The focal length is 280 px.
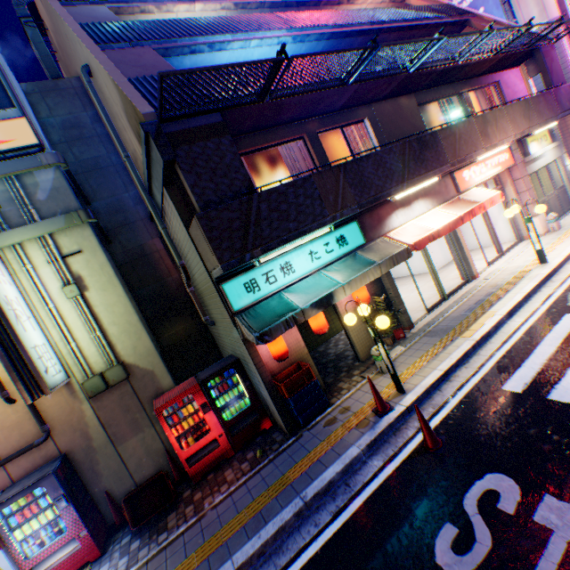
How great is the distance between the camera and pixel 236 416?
7309 millimetres

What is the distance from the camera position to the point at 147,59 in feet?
23.0

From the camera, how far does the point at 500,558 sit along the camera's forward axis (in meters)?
3.27

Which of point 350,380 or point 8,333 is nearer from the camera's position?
point 8,333

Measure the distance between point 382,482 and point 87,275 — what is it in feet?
25.7

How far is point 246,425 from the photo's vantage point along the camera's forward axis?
7.40m

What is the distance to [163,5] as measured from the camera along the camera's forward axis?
973 cm

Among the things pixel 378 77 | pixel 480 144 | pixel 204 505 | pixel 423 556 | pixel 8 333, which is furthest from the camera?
pixel 480 144

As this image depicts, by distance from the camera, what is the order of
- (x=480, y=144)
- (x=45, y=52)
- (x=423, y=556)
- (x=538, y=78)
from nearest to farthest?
(x=423, y=556)
(x=480, y=144)
(x=45, y=52)
(x=538, y=78)

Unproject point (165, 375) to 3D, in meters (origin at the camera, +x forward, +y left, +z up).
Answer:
(7.59, 3.19, -2.41)

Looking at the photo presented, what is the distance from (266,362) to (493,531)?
5.17 meters

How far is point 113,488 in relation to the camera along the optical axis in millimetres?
6887

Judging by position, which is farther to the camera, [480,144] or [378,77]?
[480,144]

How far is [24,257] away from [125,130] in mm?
3901

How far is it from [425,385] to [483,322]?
290cm

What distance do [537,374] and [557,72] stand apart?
14855 mm

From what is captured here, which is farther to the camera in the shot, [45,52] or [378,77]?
[45,52]

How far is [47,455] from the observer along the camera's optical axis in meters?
6.45

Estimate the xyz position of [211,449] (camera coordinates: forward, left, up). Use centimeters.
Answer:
(700, 181, -404)

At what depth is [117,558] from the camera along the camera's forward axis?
5.68 meters

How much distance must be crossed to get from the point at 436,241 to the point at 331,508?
13356 millimetres

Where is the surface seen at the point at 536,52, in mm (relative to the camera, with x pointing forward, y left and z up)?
(12172, -10745, 9909)

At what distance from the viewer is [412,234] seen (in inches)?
346
